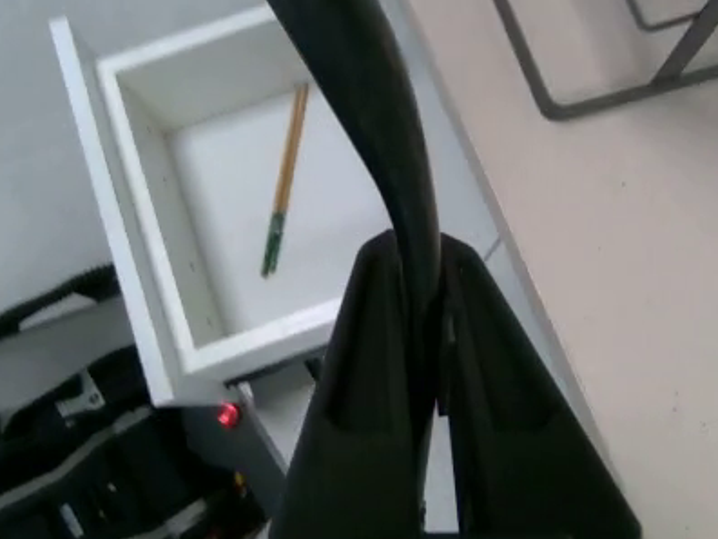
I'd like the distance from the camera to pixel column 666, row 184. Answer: Roughly 24.1 cm
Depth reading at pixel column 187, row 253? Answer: Roughly 61.5 cm
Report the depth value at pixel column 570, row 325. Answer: Roughly 23.5 cm
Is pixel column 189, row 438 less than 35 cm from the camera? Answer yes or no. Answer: No
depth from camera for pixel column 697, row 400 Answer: Roughly 22.6 cm
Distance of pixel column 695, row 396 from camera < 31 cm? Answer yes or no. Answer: Yes
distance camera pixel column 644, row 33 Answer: Roughly 23.6 cm
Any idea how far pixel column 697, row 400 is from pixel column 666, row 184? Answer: Roughly 8.8 cm
